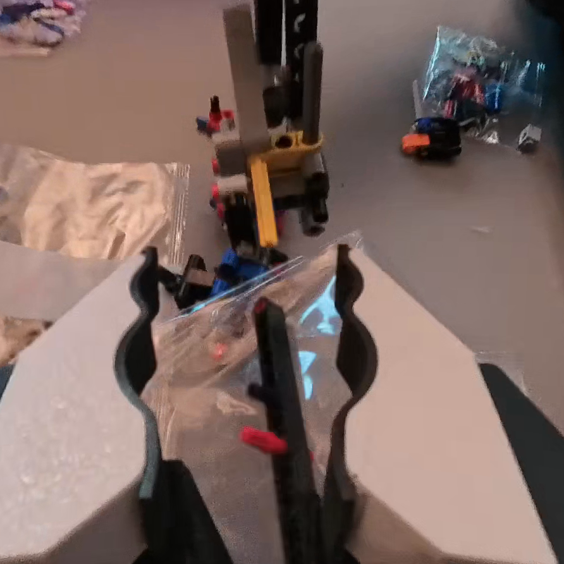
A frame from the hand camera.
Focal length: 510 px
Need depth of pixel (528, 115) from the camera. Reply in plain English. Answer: Pixel (528, 115) lies at roughly 13.1 in from the camera.
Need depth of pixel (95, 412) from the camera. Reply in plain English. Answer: Pixel (95, 412) lies at roughly 3.1 in from the camera.
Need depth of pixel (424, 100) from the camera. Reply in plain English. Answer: Pixel (424, 100) lies at roughly 12.8 in from the camera.
